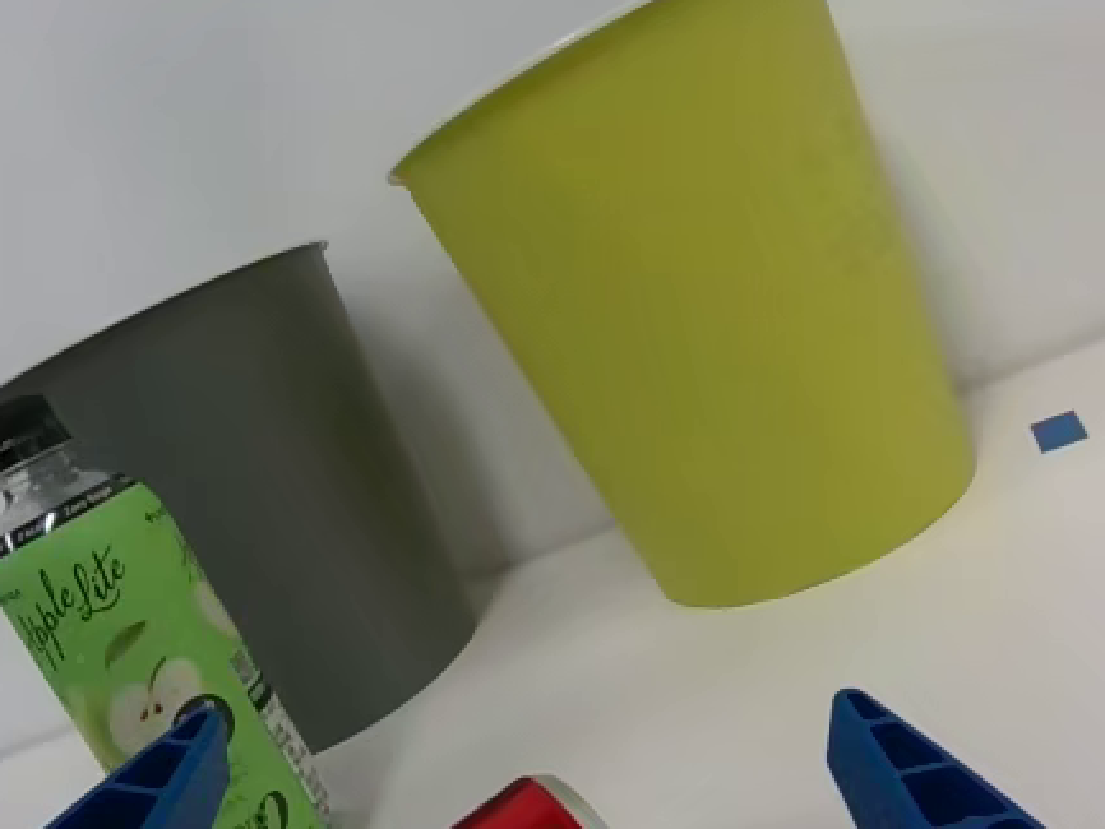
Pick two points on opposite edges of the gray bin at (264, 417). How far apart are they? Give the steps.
Actual span ≈ 22.6 cm
Edges: (143, 315), (344, 739)
Span in the image = √((344 − 143)² + (739 − 315)²) = 469 px
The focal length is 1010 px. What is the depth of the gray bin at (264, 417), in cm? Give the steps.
Distance from the camera = focal length × actual span ÷ span in the image = 1010 × 22.6 ÷ 469 = 48.7 cm
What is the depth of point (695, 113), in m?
0.353
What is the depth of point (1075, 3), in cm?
46.5
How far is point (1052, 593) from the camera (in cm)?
31.7
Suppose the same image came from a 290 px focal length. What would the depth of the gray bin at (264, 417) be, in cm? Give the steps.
Distance from the camera = focal length × actual span ÷ span in the image = 290 × 22.6 ÷ 469 = 14.0 cm
